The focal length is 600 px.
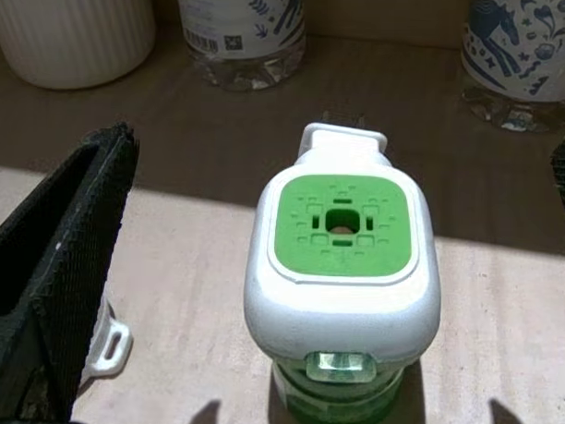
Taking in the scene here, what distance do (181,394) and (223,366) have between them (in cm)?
2.0

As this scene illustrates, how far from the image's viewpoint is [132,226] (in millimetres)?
296

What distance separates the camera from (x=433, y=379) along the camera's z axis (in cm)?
23.6

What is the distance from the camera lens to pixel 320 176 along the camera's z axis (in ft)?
0.60

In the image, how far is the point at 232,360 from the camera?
0.816 ft

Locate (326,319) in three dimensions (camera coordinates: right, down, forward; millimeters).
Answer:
(11, 27, 156)

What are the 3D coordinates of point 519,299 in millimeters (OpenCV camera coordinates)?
(102, 37, 257)

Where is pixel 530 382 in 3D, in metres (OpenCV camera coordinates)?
(0.095, 0.065, 0.230)

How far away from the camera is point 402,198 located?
0.17 m

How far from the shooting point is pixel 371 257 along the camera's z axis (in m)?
0.16

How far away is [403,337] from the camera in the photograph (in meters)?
0.16

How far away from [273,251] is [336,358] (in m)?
0.03

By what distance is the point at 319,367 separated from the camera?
15.9 cm

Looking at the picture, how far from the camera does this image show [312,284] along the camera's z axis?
15.9cm
